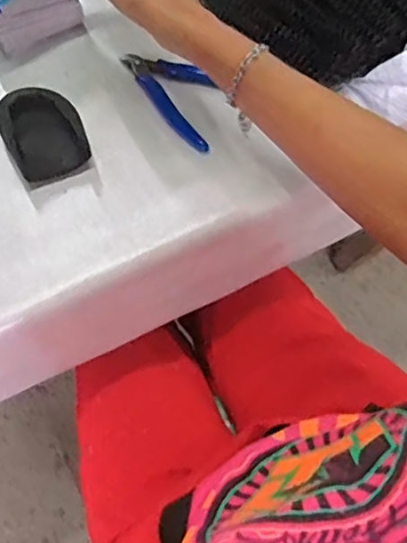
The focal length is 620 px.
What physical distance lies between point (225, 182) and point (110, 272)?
120 mm

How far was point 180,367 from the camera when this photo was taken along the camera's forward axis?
0.658 meters

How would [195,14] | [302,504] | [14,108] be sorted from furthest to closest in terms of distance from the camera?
[14,108], [195,14], [302,504]

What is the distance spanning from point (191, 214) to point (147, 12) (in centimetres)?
16.0

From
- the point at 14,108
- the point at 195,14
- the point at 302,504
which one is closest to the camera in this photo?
the point at 302,504

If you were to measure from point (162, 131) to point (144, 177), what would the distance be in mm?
47

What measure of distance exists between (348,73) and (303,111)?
0.440 ft

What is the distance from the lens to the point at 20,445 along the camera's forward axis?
1.153 m

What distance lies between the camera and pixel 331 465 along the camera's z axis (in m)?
0.353

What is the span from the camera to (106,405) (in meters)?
0.634

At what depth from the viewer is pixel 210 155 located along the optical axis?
0.514 metres

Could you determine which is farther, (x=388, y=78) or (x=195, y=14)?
(x=388, y=78)

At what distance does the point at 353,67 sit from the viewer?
1.701 ft

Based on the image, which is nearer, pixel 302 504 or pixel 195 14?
pixel 302 504

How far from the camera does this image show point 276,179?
511 millimetres

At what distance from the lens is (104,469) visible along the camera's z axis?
0.599 metres

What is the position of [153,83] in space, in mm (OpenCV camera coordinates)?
(-44, -166, 528)

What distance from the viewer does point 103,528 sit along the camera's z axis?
0.574 m

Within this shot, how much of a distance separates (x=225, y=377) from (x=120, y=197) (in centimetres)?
25.6

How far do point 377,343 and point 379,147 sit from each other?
866mm

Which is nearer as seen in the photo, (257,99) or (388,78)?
(257,99)

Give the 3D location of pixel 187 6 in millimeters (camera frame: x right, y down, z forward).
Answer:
(-11, -185, 412)

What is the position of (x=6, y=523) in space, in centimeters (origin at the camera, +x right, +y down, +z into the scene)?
(-35.0, 43.8, 112.1)
